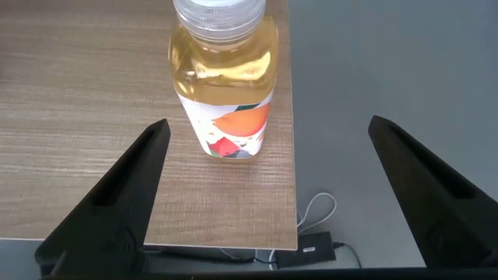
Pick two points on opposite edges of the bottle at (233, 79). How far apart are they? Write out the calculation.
Actual span ≈ 5.5 cm
Opposite edges: (173, 79), (275, 79)
Span in the image = 275 - 173 = 102 px
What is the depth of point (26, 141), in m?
0.27
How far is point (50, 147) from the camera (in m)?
0.26
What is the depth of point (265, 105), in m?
0.15
